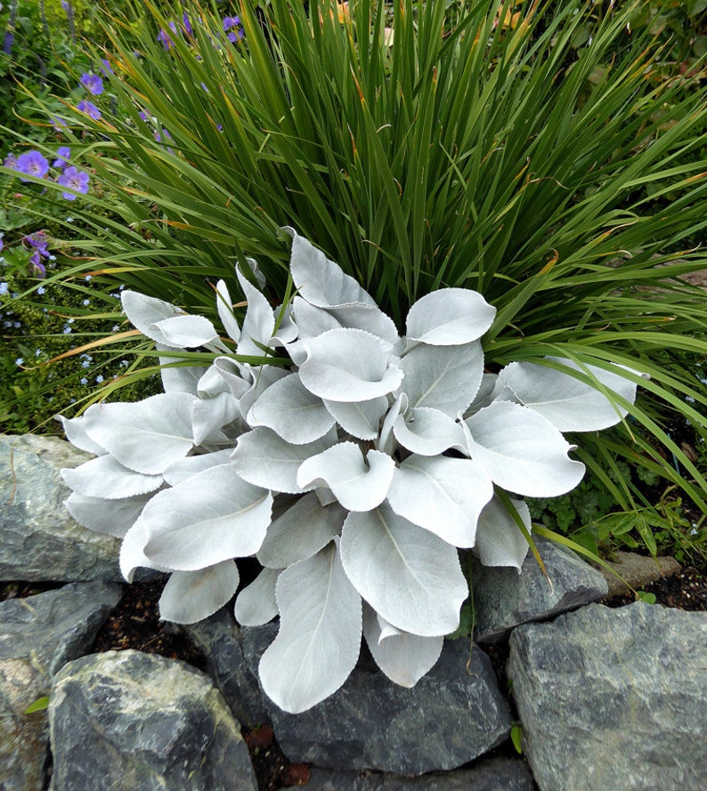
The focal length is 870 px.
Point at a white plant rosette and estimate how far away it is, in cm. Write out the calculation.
Position in the image: (330, 469)
Edge pixels: (68, 504), (624, 411)
Size in the image = sqrt((624 - 68)^2 + (504 - 411)^2) = 564 px
Physical size: about 56.5 cm
Depth = focal length * physical size / size in the image = 870 * 56.5 / 564 = 87.2 cm
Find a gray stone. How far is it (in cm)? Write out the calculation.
Position in the image: (394, 714)
Edge pixels: (271, 717), (508, 714)
Size in the image = sqrt((508 - 271)^2 + (717 - 714)^2) = 237 px
Physical size: about 23.7 cm
Depth = focal length * physical size / size in the image = 870 * 23.7 / 237 = 87.0 cm
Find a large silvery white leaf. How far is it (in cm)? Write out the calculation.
Position in the image: (312, 633)
Edge pixels: (295, 713), (332, 542)
Size in the image = sqrt((332 - 295)^2 + (713 - 542)^2) = 175 px
Physical size: about 16.6 cm
Depth = focal length * physical size / size in the image = 870 * 16.6 / 175 = 82.5 cm
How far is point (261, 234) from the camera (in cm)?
95.7
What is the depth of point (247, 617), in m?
0.878
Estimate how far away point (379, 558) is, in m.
0.820
